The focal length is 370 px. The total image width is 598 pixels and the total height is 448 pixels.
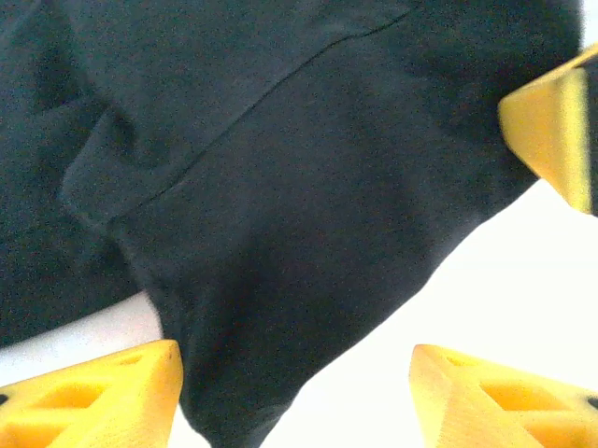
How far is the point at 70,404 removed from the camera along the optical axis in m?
0.073

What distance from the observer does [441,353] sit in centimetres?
8.4

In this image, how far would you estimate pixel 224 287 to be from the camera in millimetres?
109

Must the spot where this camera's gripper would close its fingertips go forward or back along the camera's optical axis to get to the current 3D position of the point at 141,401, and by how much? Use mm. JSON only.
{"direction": "back", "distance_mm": 22}

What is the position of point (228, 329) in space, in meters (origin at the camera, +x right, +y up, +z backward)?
(-0.019, -0.031, -0.111)

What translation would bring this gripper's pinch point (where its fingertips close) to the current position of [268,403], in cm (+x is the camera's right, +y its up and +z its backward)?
(-0.8, -2.0, -1.8)

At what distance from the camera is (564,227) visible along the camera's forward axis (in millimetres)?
172

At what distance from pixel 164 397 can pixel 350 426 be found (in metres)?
0.098

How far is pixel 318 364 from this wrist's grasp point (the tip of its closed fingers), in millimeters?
22

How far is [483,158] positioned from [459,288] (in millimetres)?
67

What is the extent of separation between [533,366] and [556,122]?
126mm

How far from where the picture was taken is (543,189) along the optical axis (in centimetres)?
17.4

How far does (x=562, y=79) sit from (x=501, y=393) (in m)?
0.066

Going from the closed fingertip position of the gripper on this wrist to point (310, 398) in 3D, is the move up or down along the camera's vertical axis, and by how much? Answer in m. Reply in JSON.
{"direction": "down", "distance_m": 0.037}

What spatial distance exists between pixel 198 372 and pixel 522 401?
3.29 inches

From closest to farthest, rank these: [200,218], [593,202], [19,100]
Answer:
[593,202]
[200,218]
[19,100]

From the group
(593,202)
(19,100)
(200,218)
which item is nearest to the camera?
(593,202)

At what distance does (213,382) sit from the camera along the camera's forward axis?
0.362 feet

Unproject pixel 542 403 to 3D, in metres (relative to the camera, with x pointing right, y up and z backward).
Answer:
(0.046, -0.033, -0.067)

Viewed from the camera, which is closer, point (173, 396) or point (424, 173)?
point (173, 396)

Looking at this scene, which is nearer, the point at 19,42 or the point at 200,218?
the point at 200,218

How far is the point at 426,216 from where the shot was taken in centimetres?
12.0

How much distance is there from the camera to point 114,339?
0.149m

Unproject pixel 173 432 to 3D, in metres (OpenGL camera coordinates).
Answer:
(-0.048, -0.082, -0.146)

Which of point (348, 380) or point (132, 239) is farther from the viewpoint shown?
point (348, 380)

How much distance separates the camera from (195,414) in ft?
0.360
